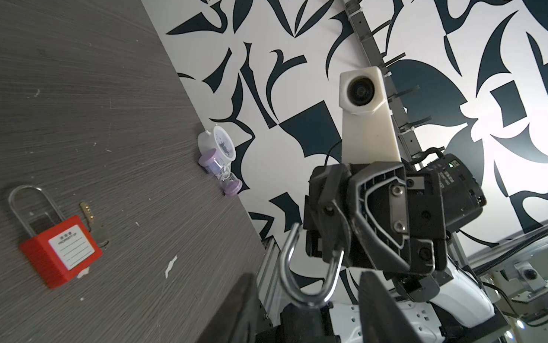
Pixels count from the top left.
(1) Depth estimate for the red plastic-bodied padlock at pixel x=63, y=251, please. Report lengths in inches. Leave out the unit.
Solution: 10.1
(2) If you stretched a string from the red plastic-bodied padlock at pixel x=63, y=251 straight to the grey wood-grain tabletop at pixel x=55, y=85, how long would it be (inches)? Leave out the unit.
Solution: 7.5
(3) Let me know the depth of the grey wood-grain tabletop at pixel x=55, y=85. Report lengths in inches. Leave out the unit.
Solution: 12.9
(4) Report the depth difference of pixel x=16, y=313 with respect to pixel x=350, y=141. Report lengths in inches. Leave out the unit.
Solution: 1.4
